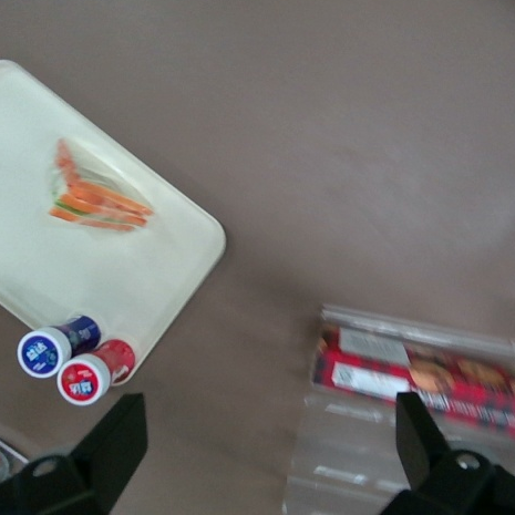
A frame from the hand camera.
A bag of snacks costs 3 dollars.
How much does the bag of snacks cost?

3 dollars

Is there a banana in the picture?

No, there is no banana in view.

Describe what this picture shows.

A gripper is above a brownish-grey surface with a white tray holding a clear bag of orange sticks, two small containers with white lids, and a red package in a clear plastic holder.

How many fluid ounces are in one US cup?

8 fluid ounces

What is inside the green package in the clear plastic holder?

The package is red, not green, and it has cookies pictured on it.

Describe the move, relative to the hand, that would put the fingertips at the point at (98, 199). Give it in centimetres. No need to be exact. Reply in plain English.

Approximately 22 cm left, 7 cm up and 33 cm forward.

